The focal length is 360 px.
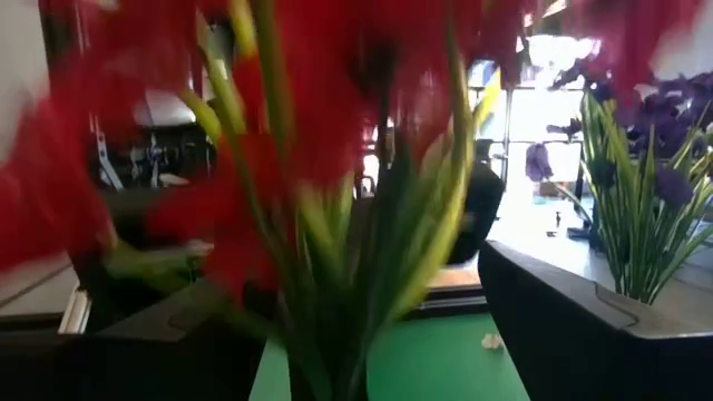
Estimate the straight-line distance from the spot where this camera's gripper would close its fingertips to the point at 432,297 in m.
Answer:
0.544

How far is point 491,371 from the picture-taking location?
453 mm

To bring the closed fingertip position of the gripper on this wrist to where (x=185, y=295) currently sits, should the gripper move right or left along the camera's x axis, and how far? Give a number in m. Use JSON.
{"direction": "left", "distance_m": 0.043}

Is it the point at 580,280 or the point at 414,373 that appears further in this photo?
the point at 414,373

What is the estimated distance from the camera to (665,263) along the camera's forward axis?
0.302 meters

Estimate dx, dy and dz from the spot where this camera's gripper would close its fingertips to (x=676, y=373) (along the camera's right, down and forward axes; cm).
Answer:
(3.5, 0.7, -5.8)

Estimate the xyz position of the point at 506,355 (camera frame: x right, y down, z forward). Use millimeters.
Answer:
(202, 212, 483)

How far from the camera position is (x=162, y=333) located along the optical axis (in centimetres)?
5.6

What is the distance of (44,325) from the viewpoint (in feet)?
1.838

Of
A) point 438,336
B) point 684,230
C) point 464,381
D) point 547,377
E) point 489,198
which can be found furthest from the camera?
point 438,336

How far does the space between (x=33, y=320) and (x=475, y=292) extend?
0.729 m

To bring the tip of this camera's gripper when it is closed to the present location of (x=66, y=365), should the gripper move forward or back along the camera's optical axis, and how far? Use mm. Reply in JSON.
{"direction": "back", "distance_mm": 75}

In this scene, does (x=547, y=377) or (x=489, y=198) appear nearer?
(x=547, y=377)

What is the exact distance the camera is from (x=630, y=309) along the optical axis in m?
0.066

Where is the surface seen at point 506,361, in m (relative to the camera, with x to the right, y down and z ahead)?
(0.198, 0.215, 0.472)

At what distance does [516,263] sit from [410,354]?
443mm

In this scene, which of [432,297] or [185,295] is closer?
[185,295]

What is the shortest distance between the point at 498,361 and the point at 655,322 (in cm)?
47.4

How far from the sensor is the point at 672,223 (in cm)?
29.7

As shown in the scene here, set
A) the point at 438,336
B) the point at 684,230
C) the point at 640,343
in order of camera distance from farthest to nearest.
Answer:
1. the point at 438,336
2. the point at 684,230
3. the point at 640,343

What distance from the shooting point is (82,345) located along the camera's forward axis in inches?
1.39

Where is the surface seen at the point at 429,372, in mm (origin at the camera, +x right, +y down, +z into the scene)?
(92, 219, 451)

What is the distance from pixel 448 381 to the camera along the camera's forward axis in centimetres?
43.5

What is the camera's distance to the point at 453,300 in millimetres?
609

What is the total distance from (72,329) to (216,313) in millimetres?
544
